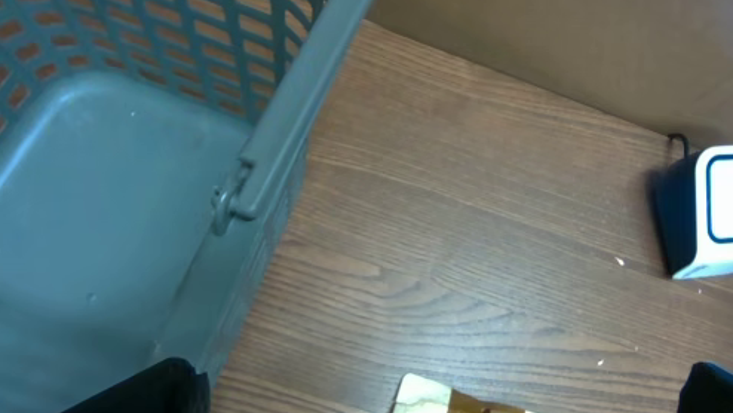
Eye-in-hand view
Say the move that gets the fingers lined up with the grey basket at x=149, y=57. 23.8cm left / 1.6cm up
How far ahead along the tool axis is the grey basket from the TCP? 34.7cm
